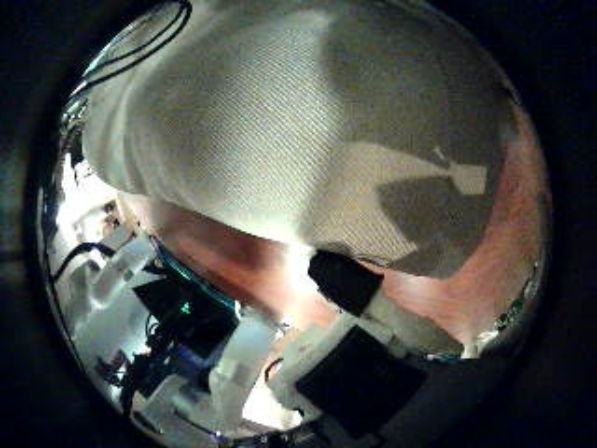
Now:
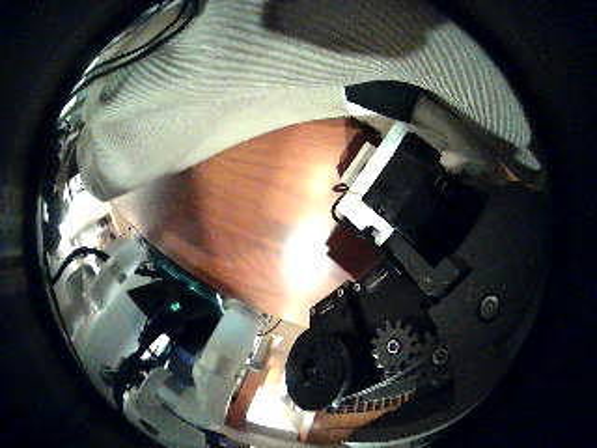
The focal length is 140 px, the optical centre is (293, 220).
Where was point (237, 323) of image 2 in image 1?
[255, 332]
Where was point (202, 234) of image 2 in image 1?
[255, 262]
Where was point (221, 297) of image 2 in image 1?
[238, 304]
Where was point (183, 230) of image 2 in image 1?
[225, 252]
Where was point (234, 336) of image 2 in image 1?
[251, 345]
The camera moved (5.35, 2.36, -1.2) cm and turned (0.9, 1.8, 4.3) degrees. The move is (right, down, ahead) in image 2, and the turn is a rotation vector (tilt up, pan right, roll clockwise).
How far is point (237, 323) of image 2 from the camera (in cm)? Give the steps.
Same point in image 1: (255, 332)
Lens distortion: too large to triangulate
Estimated depth ~ 25.5 cm
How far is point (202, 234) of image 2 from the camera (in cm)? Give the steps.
Same point in image 1: (255, 262)
Lens distortion: too large to triangulate
Estimated depth ~ 11.5 cm
